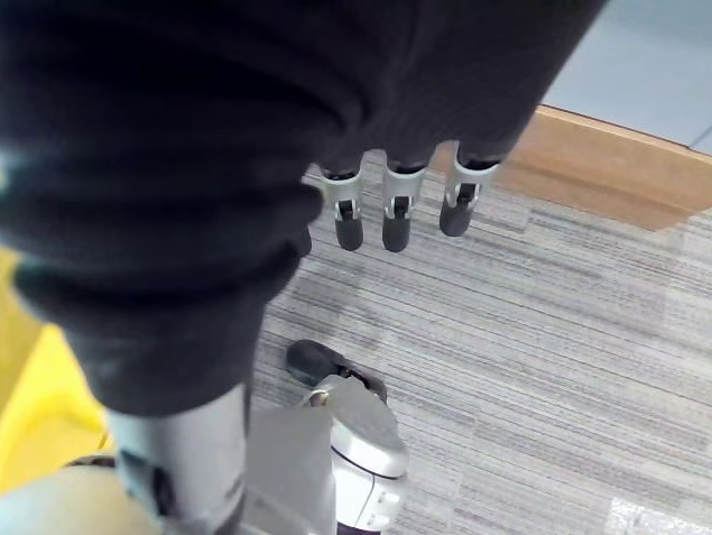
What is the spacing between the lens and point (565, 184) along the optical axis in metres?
0.599

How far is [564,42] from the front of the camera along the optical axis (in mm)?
79

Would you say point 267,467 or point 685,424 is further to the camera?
point 685,424

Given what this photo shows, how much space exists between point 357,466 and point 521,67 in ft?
0.897

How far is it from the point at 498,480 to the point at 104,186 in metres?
0.644

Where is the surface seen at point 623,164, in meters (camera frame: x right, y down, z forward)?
(0.369, -0.141, 0.525)

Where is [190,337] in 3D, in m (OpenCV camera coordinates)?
(-0.030, 0.012, 0.062)

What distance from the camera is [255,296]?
68mm

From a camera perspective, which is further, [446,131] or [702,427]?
[702,427]

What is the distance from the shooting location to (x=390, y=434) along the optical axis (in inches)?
12.56

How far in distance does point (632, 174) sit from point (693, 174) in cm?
6.6

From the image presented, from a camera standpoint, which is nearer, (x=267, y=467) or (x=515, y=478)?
(x=267, y=467)

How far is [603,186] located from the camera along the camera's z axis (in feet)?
1.904

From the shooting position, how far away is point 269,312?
58.0 cm

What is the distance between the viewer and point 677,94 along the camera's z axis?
0.414 meters

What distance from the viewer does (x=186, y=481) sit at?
0.071 metres

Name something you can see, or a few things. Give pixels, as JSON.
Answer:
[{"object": "wooden board", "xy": [623, 168]}]

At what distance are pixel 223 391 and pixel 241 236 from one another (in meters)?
0.034
